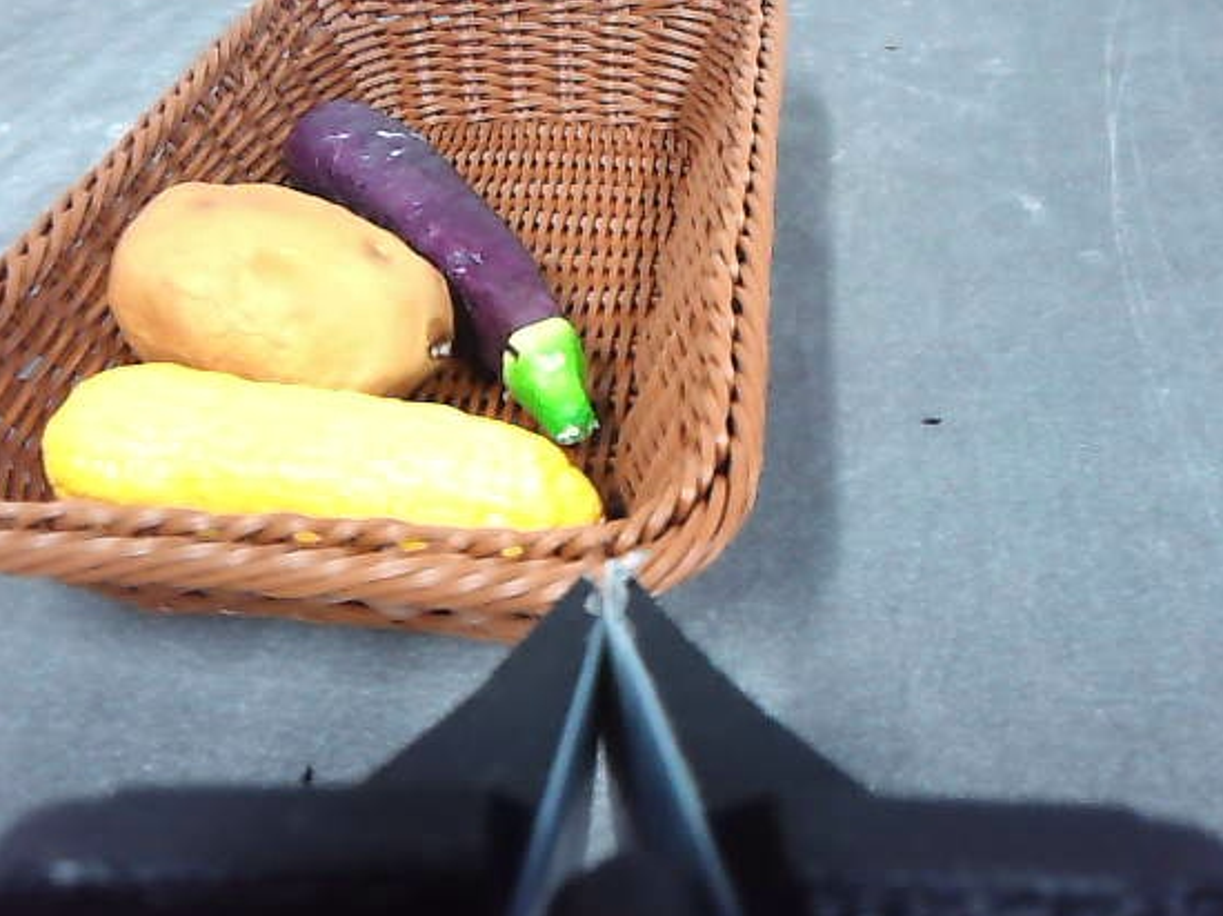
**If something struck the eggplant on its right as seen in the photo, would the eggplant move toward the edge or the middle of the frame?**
the edge

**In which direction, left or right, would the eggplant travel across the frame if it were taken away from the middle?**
left

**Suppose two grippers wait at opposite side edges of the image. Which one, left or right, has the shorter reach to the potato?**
left

